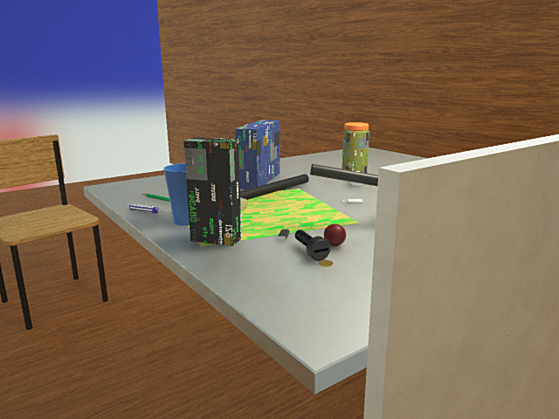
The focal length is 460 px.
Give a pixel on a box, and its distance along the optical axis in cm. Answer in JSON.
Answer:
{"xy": [213, 190], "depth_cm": 79.1}

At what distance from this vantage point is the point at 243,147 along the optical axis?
1.158 metres

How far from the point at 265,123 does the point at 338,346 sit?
0.831m

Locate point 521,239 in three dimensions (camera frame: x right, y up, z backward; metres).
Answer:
(0.244, -0.030, -0.461)

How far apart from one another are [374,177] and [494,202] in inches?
18.74

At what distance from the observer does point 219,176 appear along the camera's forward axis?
2.557ft

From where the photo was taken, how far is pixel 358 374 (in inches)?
72.99

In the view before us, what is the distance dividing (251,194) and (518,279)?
2.271 feet

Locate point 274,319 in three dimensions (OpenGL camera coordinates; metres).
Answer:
(-0.006, -0.139, -0.578)

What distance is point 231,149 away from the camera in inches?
30.29

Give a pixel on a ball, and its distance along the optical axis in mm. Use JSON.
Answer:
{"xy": [334, 234], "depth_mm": 789}

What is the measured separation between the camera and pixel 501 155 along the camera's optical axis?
40.0 cm

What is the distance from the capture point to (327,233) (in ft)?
2.612

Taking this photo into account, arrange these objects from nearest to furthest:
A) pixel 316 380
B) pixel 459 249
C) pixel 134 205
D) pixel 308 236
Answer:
pixel 459 249 < pixel 316 380 < pixel 308 236 < pixel 134 205

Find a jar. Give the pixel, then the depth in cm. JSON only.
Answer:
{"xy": [355, 147], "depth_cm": 124.2}

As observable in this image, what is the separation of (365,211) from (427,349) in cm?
61.1

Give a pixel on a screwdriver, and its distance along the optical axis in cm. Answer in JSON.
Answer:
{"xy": [147, 209], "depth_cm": 99.6}

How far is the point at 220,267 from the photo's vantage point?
72.8cm

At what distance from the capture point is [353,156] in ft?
4.104

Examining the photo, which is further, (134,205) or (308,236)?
(134,205)

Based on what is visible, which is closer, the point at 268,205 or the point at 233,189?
the point at 233,189
